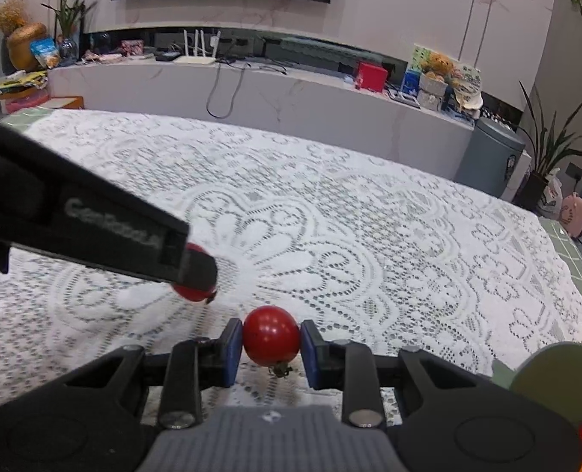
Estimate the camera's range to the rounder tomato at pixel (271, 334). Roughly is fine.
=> The depth is 14 centimeters.
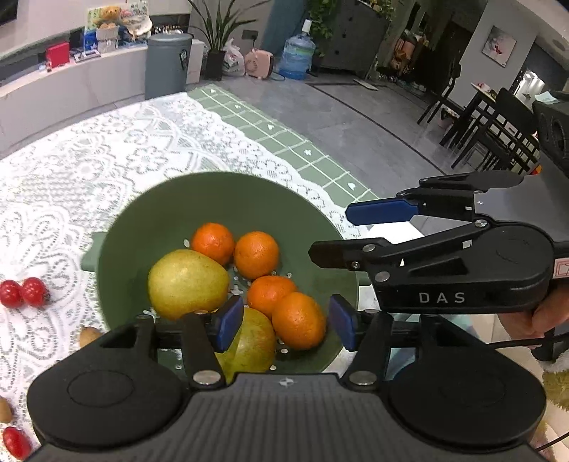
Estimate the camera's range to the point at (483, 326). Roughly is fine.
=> The depth is 34 centimeters.
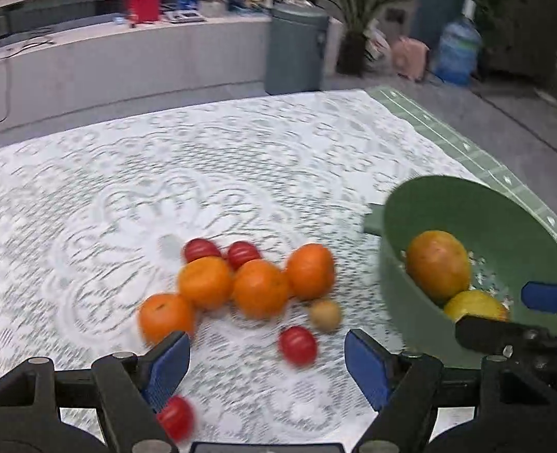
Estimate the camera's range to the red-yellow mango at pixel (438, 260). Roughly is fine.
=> The depth is 31 centimeters.
